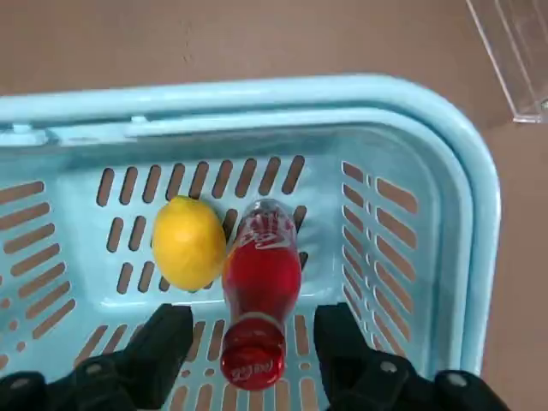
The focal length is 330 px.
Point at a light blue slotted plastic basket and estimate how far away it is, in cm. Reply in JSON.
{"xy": [445, 197], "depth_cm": 13.8}
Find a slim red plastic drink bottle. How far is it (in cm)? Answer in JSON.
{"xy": [259, 287], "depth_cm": 18.3}
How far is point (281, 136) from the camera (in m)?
0.29
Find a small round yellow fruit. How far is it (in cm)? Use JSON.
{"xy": [188, 242], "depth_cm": 26.3}
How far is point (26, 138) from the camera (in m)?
0.12
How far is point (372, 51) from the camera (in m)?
0.28
